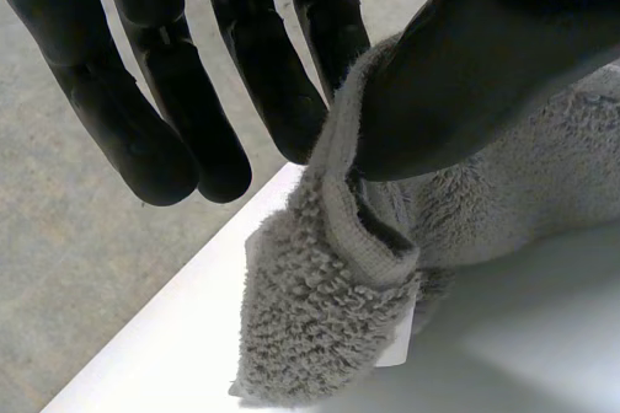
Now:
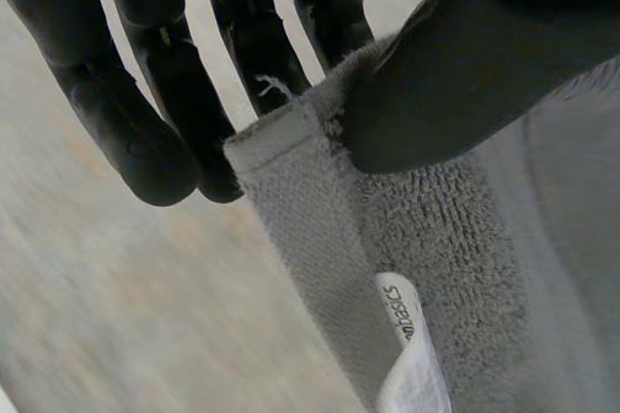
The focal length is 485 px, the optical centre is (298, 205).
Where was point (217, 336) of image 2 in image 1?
out of view
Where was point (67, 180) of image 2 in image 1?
out of view
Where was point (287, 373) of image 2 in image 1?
[8, 185]
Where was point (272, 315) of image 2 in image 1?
out of view
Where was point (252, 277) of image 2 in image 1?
out of view
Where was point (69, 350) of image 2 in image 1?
out of view
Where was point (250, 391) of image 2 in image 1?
out of view
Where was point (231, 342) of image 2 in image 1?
out of view
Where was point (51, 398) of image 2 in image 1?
out of view
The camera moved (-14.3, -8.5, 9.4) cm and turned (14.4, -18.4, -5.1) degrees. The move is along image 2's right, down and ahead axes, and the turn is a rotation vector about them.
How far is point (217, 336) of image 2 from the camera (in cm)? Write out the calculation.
In image 1: out of view, so can't triangulate
Depth by eye ≈ 56.3 cm
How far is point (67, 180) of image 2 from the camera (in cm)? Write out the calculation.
In image 1: out of view, so can't triangulate
Depth by eye ≈ 57.8 cm
